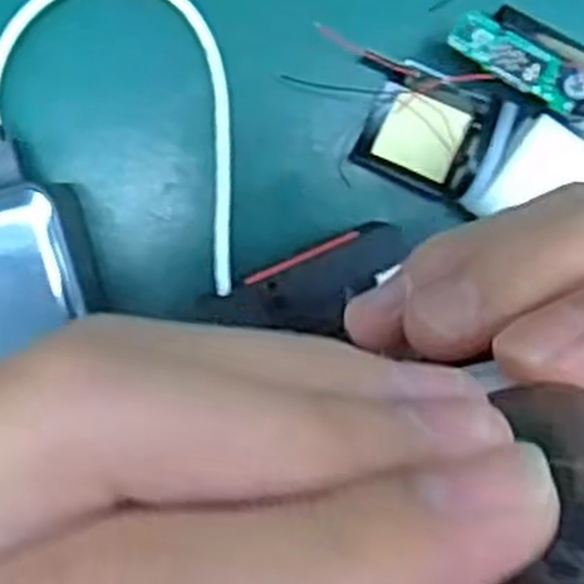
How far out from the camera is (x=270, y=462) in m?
0.106

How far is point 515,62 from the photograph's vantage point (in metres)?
0.300

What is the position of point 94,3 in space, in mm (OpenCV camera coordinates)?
(-65, -96, 307)

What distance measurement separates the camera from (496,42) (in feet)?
0.981

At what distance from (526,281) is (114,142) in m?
0.193

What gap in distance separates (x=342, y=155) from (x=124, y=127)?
0.243 feet

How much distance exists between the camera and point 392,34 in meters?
0.330

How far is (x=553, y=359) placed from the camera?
0.146 m

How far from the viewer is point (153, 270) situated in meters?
0.331

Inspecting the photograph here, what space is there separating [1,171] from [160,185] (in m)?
0.055

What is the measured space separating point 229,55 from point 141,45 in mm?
31

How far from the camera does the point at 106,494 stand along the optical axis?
4.08 inches

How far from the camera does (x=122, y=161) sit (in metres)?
0.322

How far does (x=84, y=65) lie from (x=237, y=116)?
2.18 inches

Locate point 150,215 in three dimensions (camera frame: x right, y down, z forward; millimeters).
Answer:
(-49, -27, 328)

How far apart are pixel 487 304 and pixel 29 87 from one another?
19.7cm

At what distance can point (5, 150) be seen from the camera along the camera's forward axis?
0.304m

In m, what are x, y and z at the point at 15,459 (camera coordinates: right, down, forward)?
(-0.029, 0.018, 0.100)
